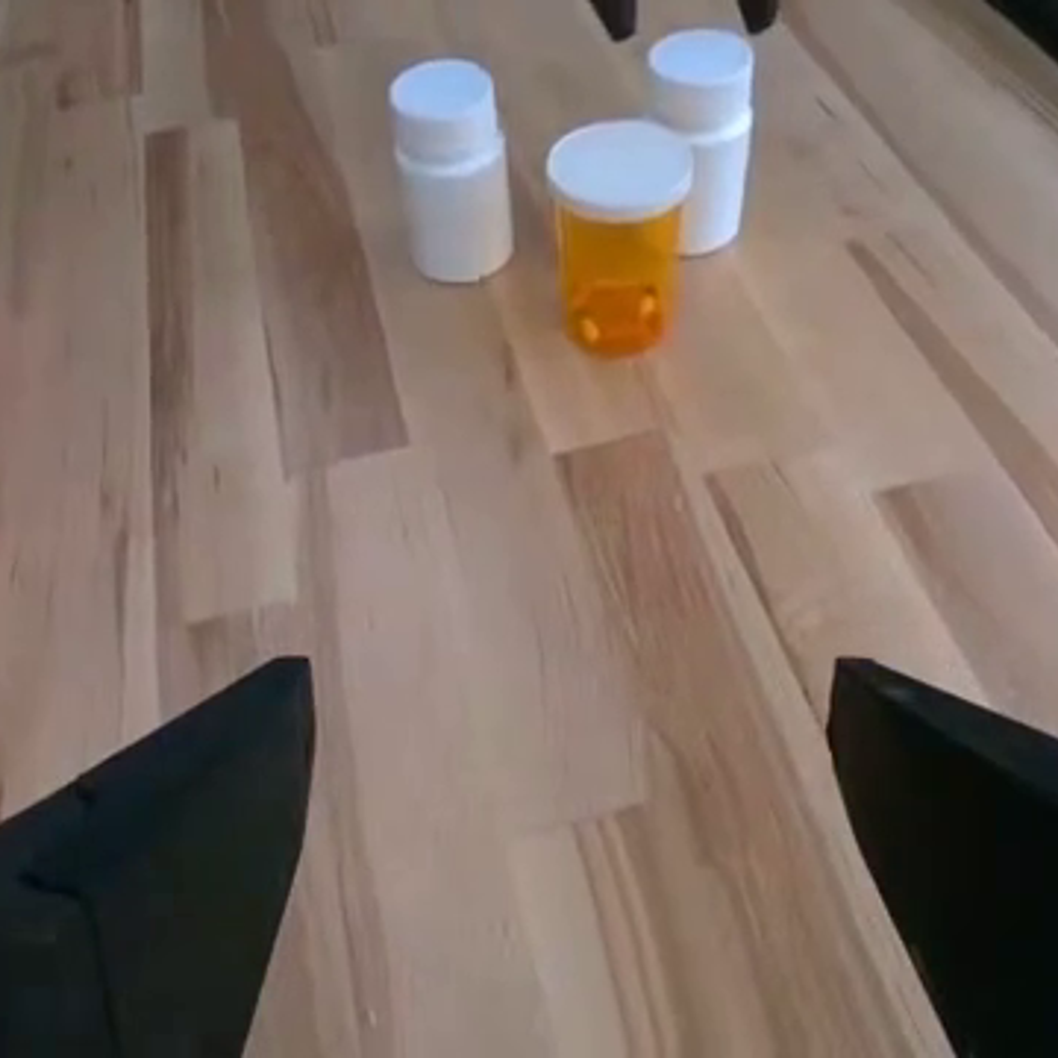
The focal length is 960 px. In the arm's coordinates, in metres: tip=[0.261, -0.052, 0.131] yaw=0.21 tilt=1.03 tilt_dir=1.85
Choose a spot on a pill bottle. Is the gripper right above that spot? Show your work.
Pill bottle: pixel (618, 166)
Going straight down, the gripper lands at: (609, 987)
Offset right in the image ~ 0.021 m
Offset up in the image ~ 0.218 m
Image right, in the arm's axes = (cos(yaw), sin(yaw)) = (cos(0.21), sin(0.21)) = (0.978, 0.208)
Image up, in the arm's axes = (-sin(yaw), cos(yaw)) = (-0.208, 0.978)
Move = offset right * image right + offset up * image up = 0.021 * (0.978, 0.208) + 0.218 * (-0.208, 0.978) = (-0.025, 0.218) m
New position = tip + move = (0.261, -0.052) + (-0.025, 0.218) = (0.236, 0.166) m
Length of the move = sqrt((-0.025)**2 + 0.218**2) = 0.219 m
Lined up (within 0.02 m)? 0.219 >= 0.02, so no
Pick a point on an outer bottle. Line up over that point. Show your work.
Outer bottle: pixel (451, 142)
Going straight down, the gripper lands at: (609, 987)
Offset right in the image ~ -0.032 m
Offset up in the image ~ 0.248 m
Image right, in the arm's axes = (cos(yaw), sin(yaw)) = (cos(0.21), sin(0.21)) = (0.978, 0.208)
Image up, in the arm's axes = (-sin(yaw), cos(yaw)) = (-0.208, 0.978)
Move = offset right * image right + offset up * image up = -0.032 * (0.978, 0.208) + 0.248 * (-0.208, 0.978) = (-0.083, 0.236) m
New position = tip + move = (0.261, -0.052) + (-0.083, 0.236) = (0.178, 0.184) m
Length of the move = sqrt((-0.083)**2 + 0.236**2) = 0.250 m
Lined up to begin with (within 0.02 m)? 0.250 >= 0.02, so no
